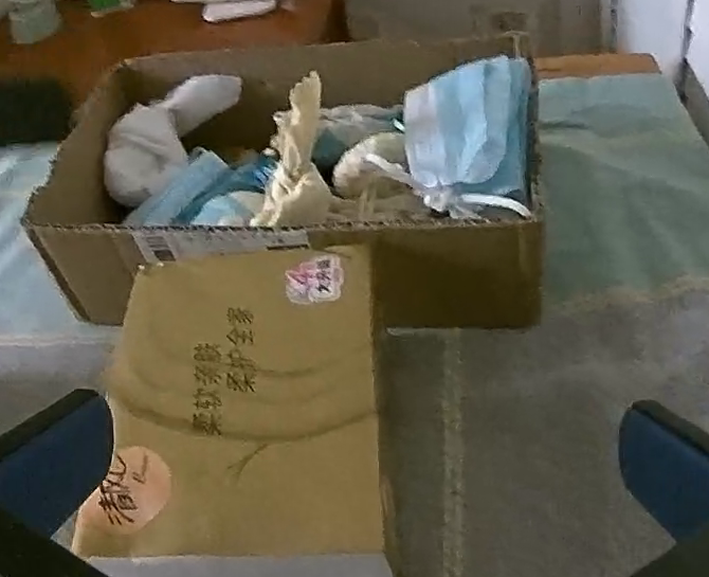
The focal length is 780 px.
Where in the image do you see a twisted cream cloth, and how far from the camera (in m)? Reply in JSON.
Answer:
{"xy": [304, 155], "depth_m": 0.322}

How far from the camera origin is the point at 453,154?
0.311m

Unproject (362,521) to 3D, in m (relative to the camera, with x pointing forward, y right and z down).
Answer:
(0.215, 0.002, 0.065)

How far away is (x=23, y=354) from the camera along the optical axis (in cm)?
36.8

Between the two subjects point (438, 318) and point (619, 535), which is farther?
point (438, 318)

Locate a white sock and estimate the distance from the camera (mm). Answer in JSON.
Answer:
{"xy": [163, 134], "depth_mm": 400}

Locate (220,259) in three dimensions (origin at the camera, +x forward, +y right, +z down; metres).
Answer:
(0.301, -0.051, -0.011)

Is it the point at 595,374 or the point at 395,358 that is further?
the point at 395,358

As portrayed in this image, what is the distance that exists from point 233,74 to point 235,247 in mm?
139

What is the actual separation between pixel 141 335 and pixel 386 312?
0.349 ft

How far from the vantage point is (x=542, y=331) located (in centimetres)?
32.5

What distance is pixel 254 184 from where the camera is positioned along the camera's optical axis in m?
0.363

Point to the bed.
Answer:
(619, 403)

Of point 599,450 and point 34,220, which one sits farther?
point 34,220

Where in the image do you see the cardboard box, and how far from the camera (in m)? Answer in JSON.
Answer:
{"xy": [470, 266], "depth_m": 0.307}

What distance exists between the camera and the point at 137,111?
39.9cm

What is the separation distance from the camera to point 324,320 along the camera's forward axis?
270 mm

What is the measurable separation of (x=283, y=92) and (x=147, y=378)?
0.679ft

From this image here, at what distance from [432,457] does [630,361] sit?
0.289 ft

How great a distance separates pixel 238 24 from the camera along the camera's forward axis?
0.741m

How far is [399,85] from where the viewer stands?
39.9 centimetres
